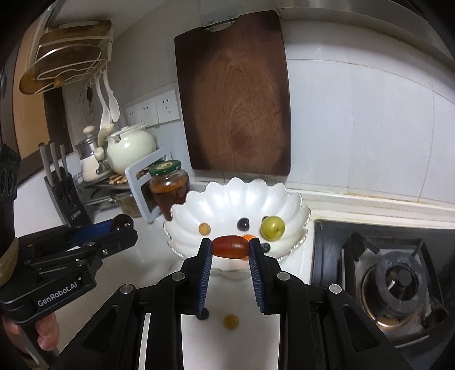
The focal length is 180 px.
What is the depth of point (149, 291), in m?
0.07
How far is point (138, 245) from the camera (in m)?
0.38
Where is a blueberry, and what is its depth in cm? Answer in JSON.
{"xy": [244, 222], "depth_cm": 36.6}
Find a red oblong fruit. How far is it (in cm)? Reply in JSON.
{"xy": [234, 247], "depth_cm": 11.9}
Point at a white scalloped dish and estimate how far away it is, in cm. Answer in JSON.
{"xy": [221, 204], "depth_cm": 44.2}
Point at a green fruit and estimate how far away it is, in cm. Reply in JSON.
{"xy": [272, 225], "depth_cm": 31.7}
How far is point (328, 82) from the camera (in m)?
0.27
